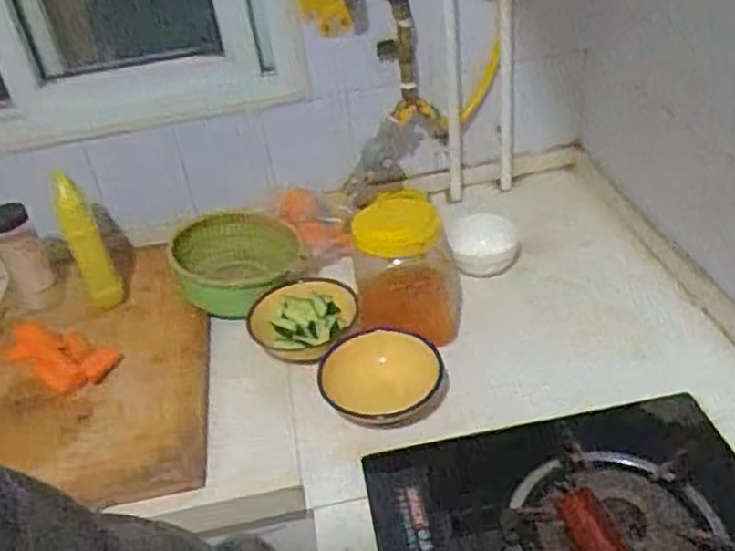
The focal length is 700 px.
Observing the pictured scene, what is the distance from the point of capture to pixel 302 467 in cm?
87.5

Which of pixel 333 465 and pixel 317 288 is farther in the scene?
pixel 317 288

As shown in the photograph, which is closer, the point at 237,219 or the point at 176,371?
the point at 176,371

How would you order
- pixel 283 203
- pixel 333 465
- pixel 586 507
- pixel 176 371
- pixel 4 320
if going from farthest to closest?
pixel 283 203 → pixel 4 320 → pixel 176 371 → pixel 333 465 → pixel 586 507

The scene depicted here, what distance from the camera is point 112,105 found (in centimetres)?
114.5

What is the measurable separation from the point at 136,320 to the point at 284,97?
0.432 m

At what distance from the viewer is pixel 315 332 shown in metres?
1.001

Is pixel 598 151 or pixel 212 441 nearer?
pixel 212 441

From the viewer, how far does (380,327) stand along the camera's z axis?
0.956 metres

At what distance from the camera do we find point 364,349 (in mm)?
922

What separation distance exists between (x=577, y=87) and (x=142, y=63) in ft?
2.516

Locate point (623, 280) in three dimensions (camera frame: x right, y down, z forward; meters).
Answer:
(0.370, 0.007, 1.011)

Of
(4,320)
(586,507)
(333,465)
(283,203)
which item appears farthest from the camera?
(283,203)

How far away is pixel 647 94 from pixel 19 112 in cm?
109.5

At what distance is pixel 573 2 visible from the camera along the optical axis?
118.0 cm

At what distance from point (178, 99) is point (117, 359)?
1.399ft

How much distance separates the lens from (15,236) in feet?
3.467

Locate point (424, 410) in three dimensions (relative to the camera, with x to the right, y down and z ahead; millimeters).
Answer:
(72, 170, 880)

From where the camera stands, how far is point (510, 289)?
3.562 ft

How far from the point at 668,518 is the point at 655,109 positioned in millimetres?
855

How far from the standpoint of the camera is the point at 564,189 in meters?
1.288

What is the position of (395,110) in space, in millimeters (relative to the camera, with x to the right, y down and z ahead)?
(47, -279, 1185)

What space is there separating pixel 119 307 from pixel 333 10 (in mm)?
605
